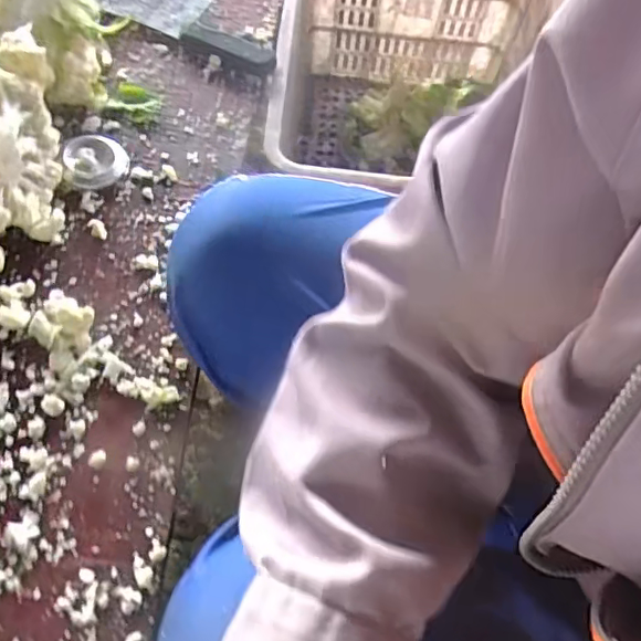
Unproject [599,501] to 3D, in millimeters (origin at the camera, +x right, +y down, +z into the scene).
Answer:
(94, 61, 211)

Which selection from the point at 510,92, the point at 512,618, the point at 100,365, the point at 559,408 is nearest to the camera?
the point at 559,408

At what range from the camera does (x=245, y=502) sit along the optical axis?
30.5cm

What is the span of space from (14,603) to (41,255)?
29.4 cm

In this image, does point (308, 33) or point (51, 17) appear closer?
point (51, 17)

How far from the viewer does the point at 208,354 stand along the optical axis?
438mm

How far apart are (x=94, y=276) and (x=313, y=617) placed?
0.389 meters

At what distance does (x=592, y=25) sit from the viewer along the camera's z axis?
17.9 cm

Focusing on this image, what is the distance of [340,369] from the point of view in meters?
0.301

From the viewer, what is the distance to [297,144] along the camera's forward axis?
1060 mm

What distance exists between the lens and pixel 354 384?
0.296m

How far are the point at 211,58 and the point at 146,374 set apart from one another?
1.295 feet

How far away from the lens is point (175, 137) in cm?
63.4

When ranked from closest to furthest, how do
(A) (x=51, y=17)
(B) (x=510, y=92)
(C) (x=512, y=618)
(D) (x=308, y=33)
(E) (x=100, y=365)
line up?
1. (B) (x=510, y=92)
2. (C) (x=512, y=618)
3. (E) (x=100, y=365)
4. (A) (x=51, y=17)
5. (D) (x=308, y=33)

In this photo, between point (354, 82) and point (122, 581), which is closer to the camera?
point (122, 581)

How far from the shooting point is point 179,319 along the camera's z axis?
436mm

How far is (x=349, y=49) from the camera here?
3.709 ft

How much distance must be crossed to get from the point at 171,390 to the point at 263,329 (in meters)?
0.114

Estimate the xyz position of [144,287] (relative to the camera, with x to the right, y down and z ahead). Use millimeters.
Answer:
(-156, -29, 536)

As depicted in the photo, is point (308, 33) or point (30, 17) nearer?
point (30, 17)

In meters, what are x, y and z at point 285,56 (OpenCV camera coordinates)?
(-0.040, -0.293, 0.689)

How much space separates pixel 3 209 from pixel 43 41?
7.26 inches

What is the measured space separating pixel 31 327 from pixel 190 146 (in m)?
0.250
